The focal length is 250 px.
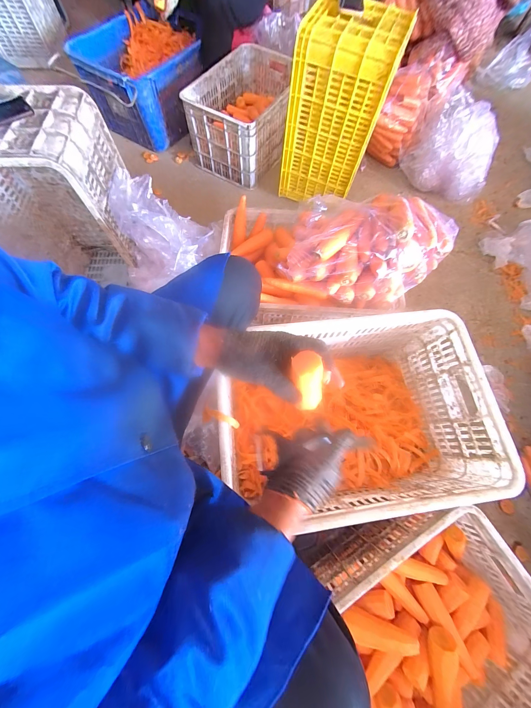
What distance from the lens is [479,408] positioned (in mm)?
583

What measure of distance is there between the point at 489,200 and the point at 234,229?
4.376ft

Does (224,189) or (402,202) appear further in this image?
(224,189)

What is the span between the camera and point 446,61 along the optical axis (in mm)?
1147

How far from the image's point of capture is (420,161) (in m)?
1.156

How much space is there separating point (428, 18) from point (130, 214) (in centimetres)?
163.1

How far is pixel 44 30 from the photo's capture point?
4.345 feet

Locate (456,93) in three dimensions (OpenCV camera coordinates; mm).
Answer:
(742, -1015, 978)

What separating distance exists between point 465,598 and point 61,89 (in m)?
1.487

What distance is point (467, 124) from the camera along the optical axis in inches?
40.25

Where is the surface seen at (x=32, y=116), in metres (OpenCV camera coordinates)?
(-0.516, -0.527, 0.557)

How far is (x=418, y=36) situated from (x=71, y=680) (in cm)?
216.4

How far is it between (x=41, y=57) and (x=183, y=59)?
37.93 inches

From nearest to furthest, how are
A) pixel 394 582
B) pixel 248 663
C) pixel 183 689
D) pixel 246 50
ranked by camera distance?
pixel 183 689, pixel 248 663, pixel 394 582, pixel 246 50

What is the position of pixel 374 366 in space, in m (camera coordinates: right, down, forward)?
(0.368, 0.043, 0.852)

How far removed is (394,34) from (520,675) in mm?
1605

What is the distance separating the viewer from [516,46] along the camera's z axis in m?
1.601

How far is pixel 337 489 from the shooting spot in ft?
2.059

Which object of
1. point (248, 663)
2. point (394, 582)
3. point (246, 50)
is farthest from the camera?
point (246, 50)

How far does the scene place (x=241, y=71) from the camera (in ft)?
3.726

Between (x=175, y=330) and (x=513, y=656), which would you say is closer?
(x=175, y=330)

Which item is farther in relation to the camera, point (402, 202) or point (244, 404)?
point (244, 404)

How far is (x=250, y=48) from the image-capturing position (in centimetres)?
109.0
